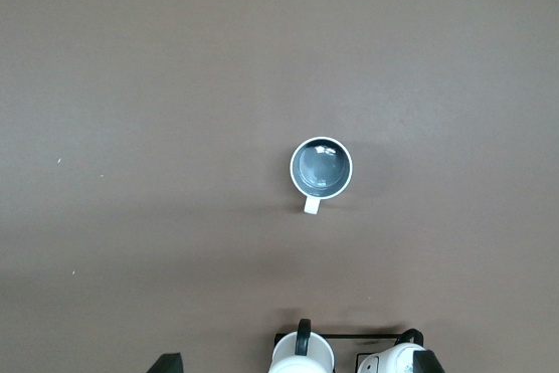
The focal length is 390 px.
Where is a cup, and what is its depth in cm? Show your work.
Position in the image: (320, 162)
Opposite edges: (310, 139), (332, 196)
Apparent span = √((332 - 310)² + (196 - 139)²) = 61 px
Actual span ≈ 9.0 cm
Depth = focal length × actual span / apparent span = 390 × 9.0 / 61 = 57.5 cm
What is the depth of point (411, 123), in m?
0.59
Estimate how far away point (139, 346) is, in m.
0.66
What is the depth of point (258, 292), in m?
0.64
